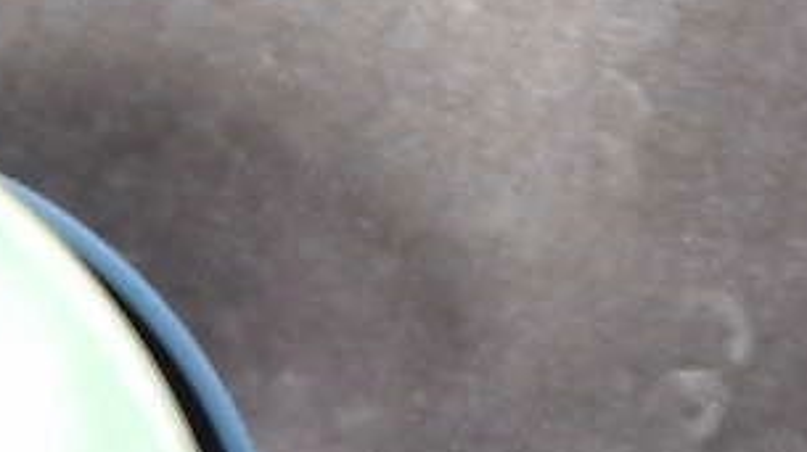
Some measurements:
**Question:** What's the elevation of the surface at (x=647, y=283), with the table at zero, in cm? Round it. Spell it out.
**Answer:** Zero centimetres

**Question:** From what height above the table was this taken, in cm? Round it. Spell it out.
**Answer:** Nineteen centimetres

